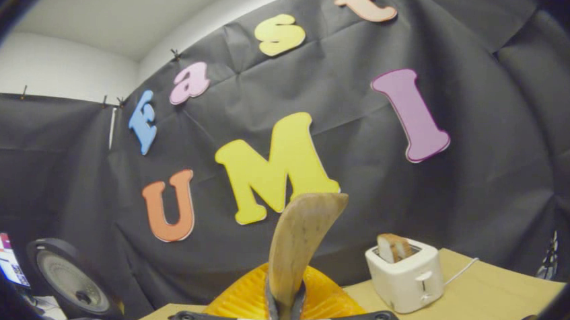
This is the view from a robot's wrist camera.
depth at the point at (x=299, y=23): 74.0 cm
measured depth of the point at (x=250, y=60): 79.2 cm
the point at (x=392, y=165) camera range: 56.9 cm
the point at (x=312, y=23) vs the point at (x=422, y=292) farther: The point at (x=312, y=23)
